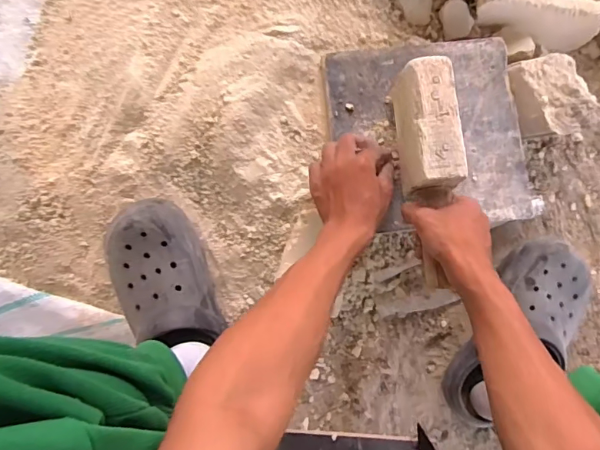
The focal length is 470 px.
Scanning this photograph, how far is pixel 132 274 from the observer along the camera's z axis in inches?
22.14

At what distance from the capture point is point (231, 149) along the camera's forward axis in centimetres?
59.1

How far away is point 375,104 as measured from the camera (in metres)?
0.610

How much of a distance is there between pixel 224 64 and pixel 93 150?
0.641 ft

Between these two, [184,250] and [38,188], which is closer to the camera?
[184,250]

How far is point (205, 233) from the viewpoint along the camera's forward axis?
2.042 feet

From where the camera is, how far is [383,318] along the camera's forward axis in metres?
0.657

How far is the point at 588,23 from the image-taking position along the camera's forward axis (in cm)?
62.3

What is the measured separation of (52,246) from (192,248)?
0.199m

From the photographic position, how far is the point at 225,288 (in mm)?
635

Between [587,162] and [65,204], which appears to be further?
[587,162]

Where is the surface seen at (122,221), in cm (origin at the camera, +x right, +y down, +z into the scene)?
(-20.1, -0.3, 54.9)

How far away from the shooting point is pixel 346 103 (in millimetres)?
610

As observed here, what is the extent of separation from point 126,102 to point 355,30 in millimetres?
315

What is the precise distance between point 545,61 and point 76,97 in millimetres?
610

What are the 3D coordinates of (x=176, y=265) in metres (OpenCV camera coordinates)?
(-0.143, 0.047, 0.557)

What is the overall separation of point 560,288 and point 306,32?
0.467 meters

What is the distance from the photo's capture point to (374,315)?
661 millimetres

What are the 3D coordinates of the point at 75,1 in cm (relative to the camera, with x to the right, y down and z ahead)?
(-31.2, -31.0, 67.3)

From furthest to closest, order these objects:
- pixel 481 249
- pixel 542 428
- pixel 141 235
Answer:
1. pixel 141 235
2. pixel 481 249
3. pixel 542 428

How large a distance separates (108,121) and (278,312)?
37.4 cm

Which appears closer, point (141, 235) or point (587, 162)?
point (141, 235)

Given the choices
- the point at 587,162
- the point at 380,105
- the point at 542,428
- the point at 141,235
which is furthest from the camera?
the point at 587,162
